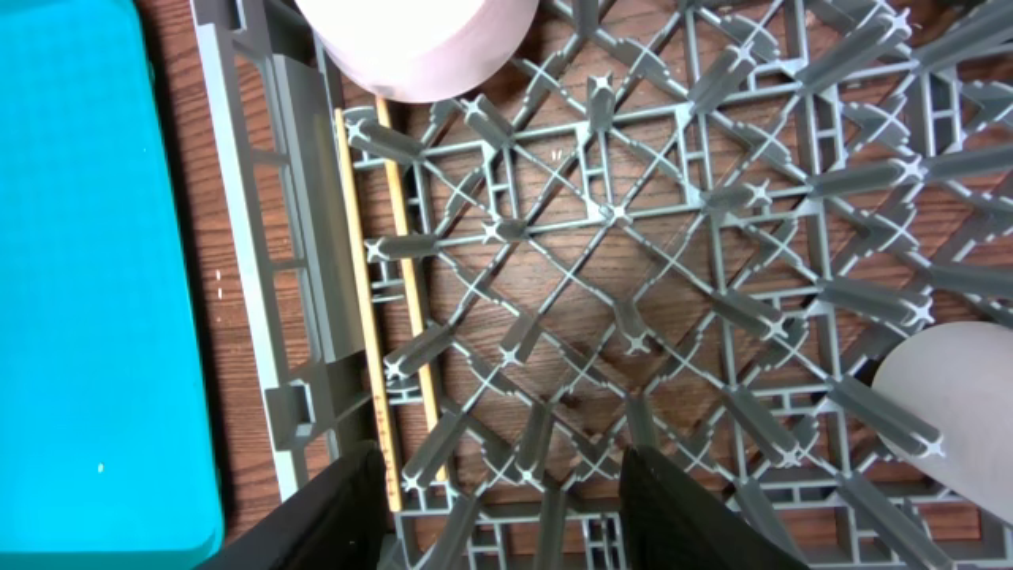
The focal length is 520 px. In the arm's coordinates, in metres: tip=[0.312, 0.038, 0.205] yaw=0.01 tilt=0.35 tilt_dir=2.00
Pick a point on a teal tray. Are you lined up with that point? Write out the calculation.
Teal tray: pixel (111, 504)
Spot straight below the gripper: (556, 304)
Offset right in the image: about -0.322 m
Offset up in the image: about -0.160 m
Image right, in the arm's axes = (cos(yaw), sin(yaw)) = (cos(0.01), sin(0.01)) = (1.000, 0.010)
Image up, in the arm's axes = (-sin(yaw), cos(yaw)) = (-0.010, 1.000)
Move = offset right * image right + offset up * image up = -0.322 * (1.000, 0.010) + (-0.160) * (-0.010, 1.000) = (-0.320, -0.163) m
Goal = tip + move = (0.312, 0.038) + (-0.320, -0.163) = (-0.008, -0.125) m
Distance to move = sqrt((-0.320)^2 + (-0.163)^2) = 0.359 m
Lined up (within 0.02 m)? 0.359 >= 0.02, so no
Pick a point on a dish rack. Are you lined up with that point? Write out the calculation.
Dish rack: pixel (877, 135)
Spot straight below the gripper: (556, 304)
Offset right in the image: about 0.154 m
Offset up in the image: about 0.090 m
Image right, in the arm's axes = (cos(yaw), sin(yaw)) = (cos(0.01), sin(0.01)) = (1.000, 0.010)
Image up, in the arm's axes = (-sin(yaw), cos(yaw)) = (-0.010, 1.000)
Move = offset right * image right + offset up * image up = 0.154 * (1.000, 0.010) + 0.090 * (-0.010, 1.000) = (0.153, 0.092) m
Goal = tip + move = (0.312, 0.038) + (0.153, 0.092) = (0.465, 0.130) m
Distance to move = sqrt(0.153^2 + 0.092^2) = 0.179 m
Lined up (within 0.02 m)? 0.179 >= 0.02, so no
